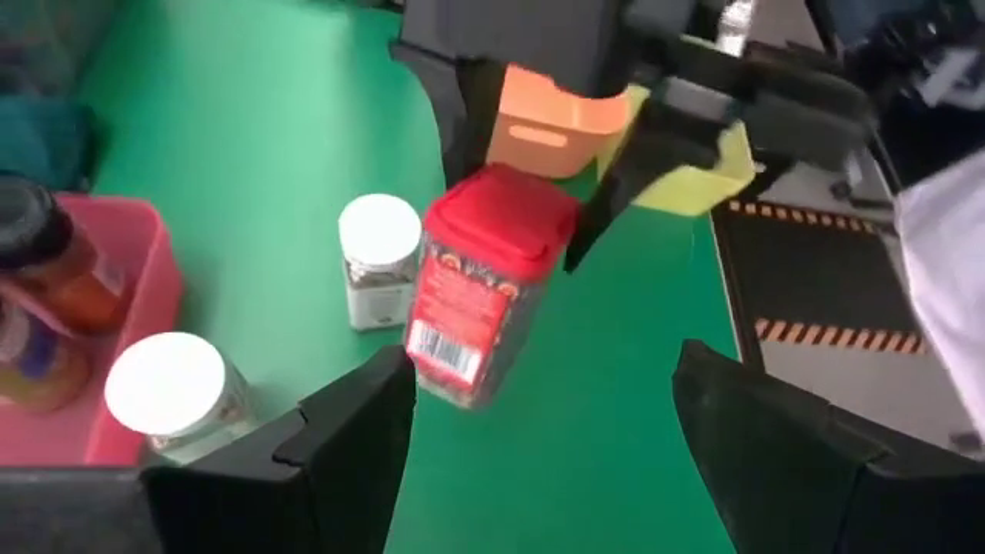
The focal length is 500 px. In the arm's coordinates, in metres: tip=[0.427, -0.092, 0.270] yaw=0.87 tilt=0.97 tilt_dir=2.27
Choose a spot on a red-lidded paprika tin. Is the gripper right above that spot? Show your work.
Red-lidded paprika tin: pixel (500, 220)
Going straight down, the gripper lands at: (419, 533)
Gap right in the picture ≈ 0.000 m
Gap up in the picture ≈ 0.072 m
Picture right, in the arm's axes = (cos(yaw), sin(yaw)) = (cos(0.87), sin(0.87)) = (0.645, 0.764)
Picture up, in the arm's axes = (-sin(yaw), cos(yaw)) = (-0.764, 0.645)
Move = gap right × picture right + gap up × picture up = 0.000 × (0.645, 0.764) + 0.072 × (-0.764, 0.645) = (-0.055, 0.046) m
Target = tip + move = (0.427, -0.092) + (-0.055, 0.046) = (0.372, -0.046) m
Length of the move = √((-0.055)² + 0.046²) = 0.072 m
Lined up (within 0.02 m)? 0.072 ≥ 0.02, so no
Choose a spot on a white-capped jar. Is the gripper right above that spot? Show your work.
White-capped jar: pixel (176, 393)
Going straight down, the gripper lands at: (419, 533)
Gap right in the picture ≈ -0.122 m
Gap up in the picture ≈ 0.036 m
Picture right, in the arm's axes = (cos(yaw), sin(yaw)) = (cos(0.87), sin(0.87)) = (0.645, 0.764)
Picture up, in the arm's axes = (-sin(yaw), cos(yaw)) = (-0.764, 0.645)
Move = gap right × picture right + gap up × picture up = -0.122 × (0.645, 0.764) + 0.036 × (-0.764, 0.645) = (-0.106, -0.070) m
Target = tip + move = (0.427, -0.092) + (-0.106, -0.070) = (0.321, -0.162) m
Length of the move = √((-0.106)² + (-0.070)²) = 0.127 m
Lined up (within 0.02 m)? 0.127 ≥ 0.02, so no
